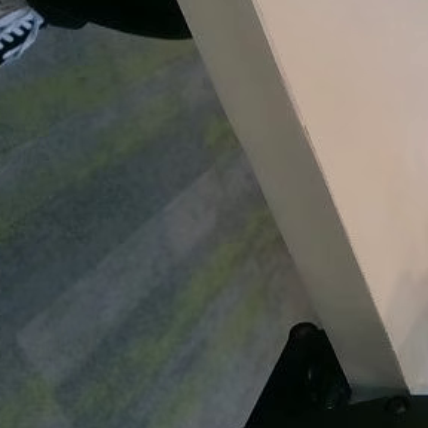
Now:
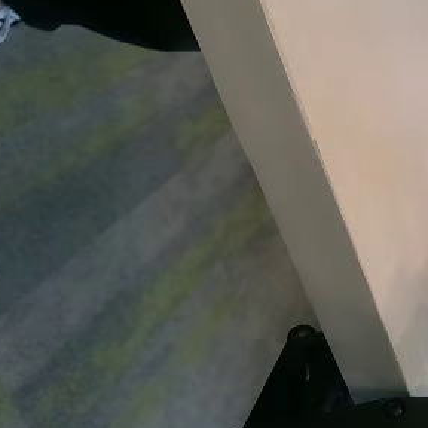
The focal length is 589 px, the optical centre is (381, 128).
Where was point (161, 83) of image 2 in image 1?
[188, 81]
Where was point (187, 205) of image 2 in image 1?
[218, 202]
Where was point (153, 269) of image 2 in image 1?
[187, 265]
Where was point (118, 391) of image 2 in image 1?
[156, 386]
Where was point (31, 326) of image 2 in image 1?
[70, 323]
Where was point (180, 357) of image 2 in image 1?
[216, 352]
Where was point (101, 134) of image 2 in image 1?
[132, 133]
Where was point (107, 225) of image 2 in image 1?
[140, 222]
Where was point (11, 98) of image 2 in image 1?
[42, 99]
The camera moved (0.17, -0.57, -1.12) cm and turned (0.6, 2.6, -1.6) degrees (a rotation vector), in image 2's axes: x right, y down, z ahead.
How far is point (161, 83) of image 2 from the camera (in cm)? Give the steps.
In image 1: (188, 81)
Lens distortion: small
Without the rotation = (188, 81) rotated by (-0.6, -2.6, 1.6) degrees = (159, 81)
Parallax in x = 159 − 161 = -2 px, too small to triangulate
Estimated depth ≈ 118.5 cm
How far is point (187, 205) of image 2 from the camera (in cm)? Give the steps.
In image 1: (218, 202)
Lens distortion: small
Without the rotation = (218, 202) rotated by (-0.6, -2.6, 1.6) degrees = (186, 204)
Parallax in x = 186 − 187 = -1 px, too small to triangulate
Estimated depth ≈ 121.6 cm
